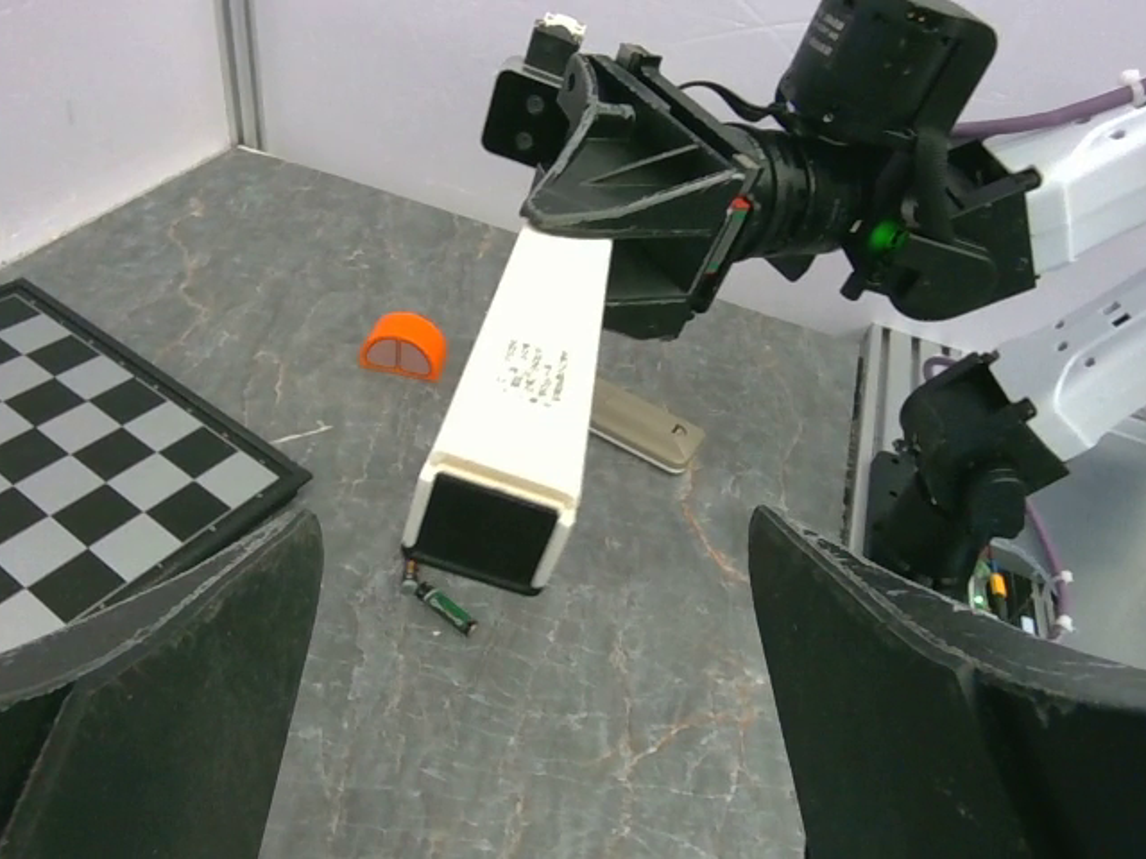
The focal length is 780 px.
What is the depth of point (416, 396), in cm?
59.6
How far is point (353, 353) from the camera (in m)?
0.62
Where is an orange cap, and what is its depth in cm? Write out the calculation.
Position in the image: (401, 349)
Edges: (367, 336), (446, 352)
Size in pixels = sqrt((446 - 367)**2 + (352 - 336)**2) = 81 px
Real size ~ 6.1 cm
Depth = focal length * real size / size in pixels = 780 * 6.1 / 81 = 58.7 cm
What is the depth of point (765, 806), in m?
0.40
